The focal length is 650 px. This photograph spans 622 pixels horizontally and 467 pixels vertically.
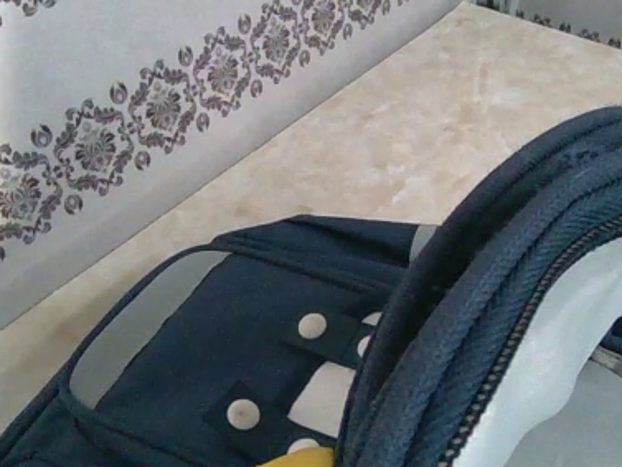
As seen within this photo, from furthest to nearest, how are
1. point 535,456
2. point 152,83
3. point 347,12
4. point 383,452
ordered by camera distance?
point 347,12, point 152,83, point 535,456, point 383,452

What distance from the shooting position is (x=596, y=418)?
279 millimetres

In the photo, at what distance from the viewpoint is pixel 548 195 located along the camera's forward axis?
0.08 m

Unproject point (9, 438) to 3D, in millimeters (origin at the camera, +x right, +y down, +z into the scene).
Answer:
(-146, 99, 319)

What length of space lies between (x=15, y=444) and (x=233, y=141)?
0.991 feet

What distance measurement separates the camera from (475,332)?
0.07 meters

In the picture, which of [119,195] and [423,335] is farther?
[119,195]

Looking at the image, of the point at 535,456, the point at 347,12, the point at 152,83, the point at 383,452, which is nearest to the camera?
the point at 383,452

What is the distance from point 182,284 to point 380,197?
193mm

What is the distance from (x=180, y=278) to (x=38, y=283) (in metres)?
0.15

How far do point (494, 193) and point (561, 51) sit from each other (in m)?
0.61

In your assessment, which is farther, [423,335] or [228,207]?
[228,207]

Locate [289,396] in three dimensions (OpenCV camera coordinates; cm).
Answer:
(-1.0, 7.8, 30.8)

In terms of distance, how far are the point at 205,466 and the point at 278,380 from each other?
0.05m

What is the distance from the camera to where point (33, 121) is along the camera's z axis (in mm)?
409

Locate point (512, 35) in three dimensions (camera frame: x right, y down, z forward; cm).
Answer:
(20.9, -20.5, 66.3)

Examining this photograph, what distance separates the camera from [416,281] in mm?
90

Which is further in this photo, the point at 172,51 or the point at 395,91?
the point at 395,91

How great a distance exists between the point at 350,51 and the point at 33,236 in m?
0.33

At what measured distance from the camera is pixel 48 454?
0.30 m

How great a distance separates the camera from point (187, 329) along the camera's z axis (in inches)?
13.50

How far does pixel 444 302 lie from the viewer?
2.85 inches

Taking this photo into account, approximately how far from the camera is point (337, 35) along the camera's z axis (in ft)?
1.95
